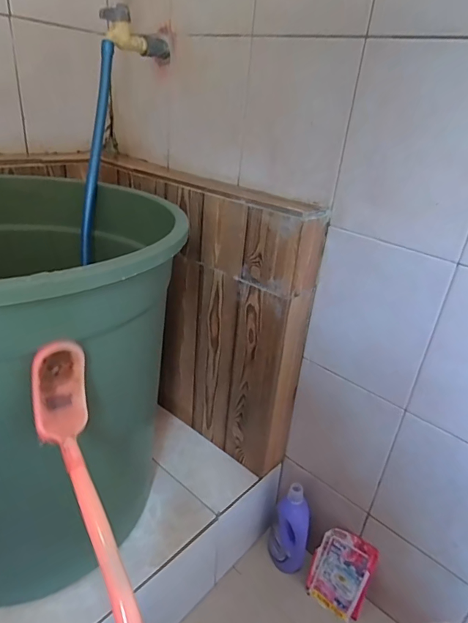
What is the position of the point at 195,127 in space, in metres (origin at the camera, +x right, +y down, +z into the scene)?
(-0.072, -0.348, 0.793)

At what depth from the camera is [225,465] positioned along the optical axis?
0.849 metres

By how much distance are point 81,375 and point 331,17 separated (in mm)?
553

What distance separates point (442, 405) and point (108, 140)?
0.868 m

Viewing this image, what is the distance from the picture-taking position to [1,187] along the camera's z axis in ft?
2.469

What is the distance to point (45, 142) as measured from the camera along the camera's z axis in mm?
855

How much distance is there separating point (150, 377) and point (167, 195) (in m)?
0.344

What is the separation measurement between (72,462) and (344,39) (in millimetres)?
609

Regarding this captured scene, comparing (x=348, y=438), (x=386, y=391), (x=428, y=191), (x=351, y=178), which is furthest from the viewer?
(x=348, y=438)

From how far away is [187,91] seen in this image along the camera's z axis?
0.778 m

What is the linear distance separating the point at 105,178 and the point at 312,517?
0.818 meters

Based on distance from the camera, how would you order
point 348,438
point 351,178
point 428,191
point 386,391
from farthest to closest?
point 348,438, point 386,391, point 351,178, point 428,191

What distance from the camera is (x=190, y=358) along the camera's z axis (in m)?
0.871

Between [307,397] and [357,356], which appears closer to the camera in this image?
[357,356]

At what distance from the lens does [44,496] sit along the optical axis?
20.51 inches

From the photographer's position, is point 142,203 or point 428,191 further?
point 142,203

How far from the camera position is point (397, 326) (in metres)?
0.626

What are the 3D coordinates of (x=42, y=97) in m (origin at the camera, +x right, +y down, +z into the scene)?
(-0.371, -0.416, 0.824)

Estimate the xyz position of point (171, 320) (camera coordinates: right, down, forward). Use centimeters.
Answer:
(-12.9, 1.9, 86.8)

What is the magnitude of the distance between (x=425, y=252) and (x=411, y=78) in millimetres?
215

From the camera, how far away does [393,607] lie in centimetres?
77.2

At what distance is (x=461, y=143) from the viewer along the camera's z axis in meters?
0.486
